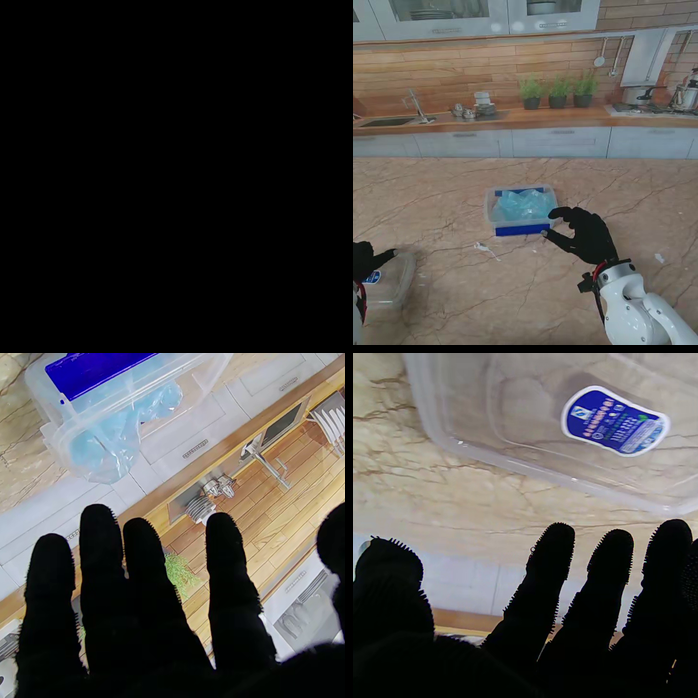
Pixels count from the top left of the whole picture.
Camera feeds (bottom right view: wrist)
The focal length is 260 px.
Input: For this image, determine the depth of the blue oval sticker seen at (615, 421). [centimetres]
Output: 15.0cm
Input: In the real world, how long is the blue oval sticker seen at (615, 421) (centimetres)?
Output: 6.2cm
